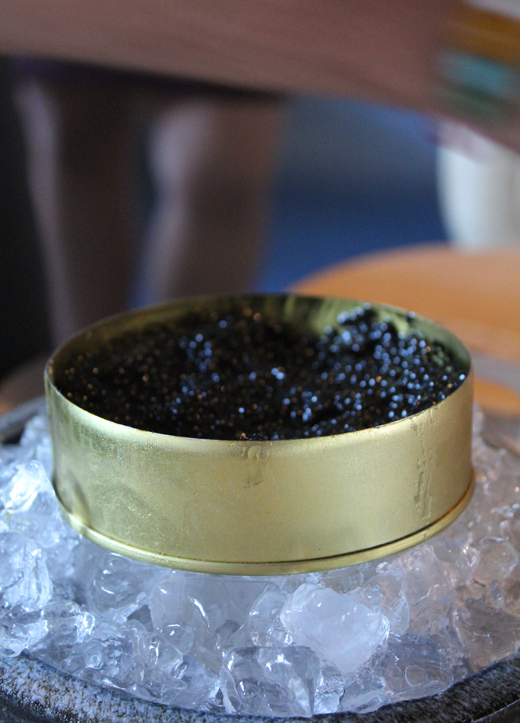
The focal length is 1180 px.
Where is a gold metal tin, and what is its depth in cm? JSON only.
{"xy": [259, 477], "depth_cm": 23.7}
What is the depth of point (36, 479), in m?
0.268
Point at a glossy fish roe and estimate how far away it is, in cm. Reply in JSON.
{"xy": [260, 377], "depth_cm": 29.5}
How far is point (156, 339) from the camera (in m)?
0.304
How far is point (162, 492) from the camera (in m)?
0.242
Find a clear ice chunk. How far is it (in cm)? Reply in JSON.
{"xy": [333, 625], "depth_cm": 24.0}
